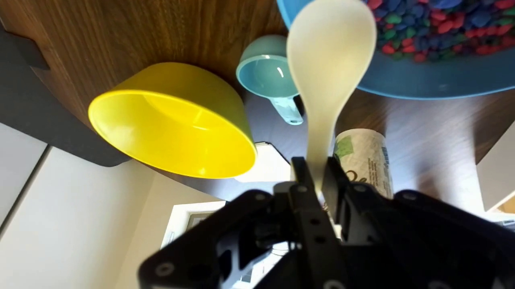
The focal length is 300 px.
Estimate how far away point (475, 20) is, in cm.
15.9
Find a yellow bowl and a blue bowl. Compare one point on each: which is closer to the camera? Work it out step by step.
Yellow bowl: at (173, 134), depth ≈ 39.1 cm
Blue bowl: at (434, 82), depth ≈ 18.9 cm
Depths: 18.9 < 39.1
Closer to the camera: blue bowl
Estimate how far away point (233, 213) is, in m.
0.109
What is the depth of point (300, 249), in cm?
8.6
